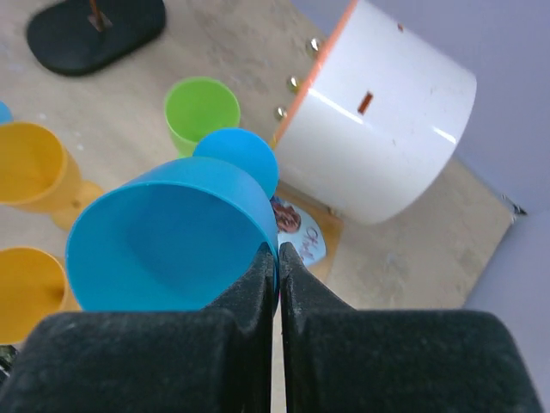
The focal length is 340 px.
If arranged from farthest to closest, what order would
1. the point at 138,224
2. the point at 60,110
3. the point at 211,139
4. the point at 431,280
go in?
the point at 431,280 → the point at 60,110 → the point at 211,139 → the point at 138,224

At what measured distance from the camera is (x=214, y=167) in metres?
0.15

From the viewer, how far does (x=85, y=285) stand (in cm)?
13.9

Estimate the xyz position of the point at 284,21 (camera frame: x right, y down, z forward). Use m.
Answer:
(0.006, -0.361, 0.638)

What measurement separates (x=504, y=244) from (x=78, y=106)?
80.8cm

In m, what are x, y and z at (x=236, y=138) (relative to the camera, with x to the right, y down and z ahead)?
(-0.036, -0.058, 0.273)

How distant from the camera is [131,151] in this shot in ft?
1.68

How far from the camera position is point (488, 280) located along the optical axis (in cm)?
63.3

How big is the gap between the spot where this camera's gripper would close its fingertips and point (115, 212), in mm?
75

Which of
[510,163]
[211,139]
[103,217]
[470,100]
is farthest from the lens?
[510,163]

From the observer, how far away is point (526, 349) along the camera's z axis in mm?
467

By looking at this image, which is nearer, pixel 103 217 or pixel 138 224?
pixel 103 217

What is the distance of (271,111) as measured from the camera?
584mm

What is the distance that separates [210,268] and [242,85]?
1.532 ft

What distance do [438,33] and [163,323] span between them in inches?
25.20

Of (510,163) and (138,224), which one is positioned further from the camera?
(510,163)

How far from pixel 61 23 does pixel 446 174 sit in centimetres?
70.0

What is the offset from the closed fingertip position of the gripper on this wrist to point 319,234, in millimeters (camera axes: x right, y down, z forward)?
(63, 22, 393)

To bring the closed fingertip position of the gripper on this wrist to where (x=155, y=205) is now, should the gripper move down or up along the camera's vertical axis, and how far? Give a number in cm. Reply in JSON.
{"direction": "up", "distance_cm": 1.9}

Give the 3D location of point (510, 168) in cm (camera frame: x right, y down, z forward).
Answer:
(43.6, -8.1, 63.2)

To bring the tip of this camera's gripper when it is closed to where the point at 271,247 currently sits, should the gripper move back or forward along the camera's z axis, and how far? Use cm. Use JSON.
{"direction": "back", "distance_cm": 2.2}

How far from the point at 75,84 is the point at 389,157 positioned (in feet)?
1.58

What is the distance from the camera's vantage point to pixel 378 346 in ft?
0.10

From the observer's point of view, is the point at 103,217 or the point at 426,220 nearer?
the point at 103,217

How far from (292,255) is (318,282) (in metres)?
0.03

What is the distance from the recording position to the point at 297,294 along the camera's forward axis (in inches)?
3.43

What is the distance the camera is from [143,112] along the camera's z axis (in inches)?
20.88
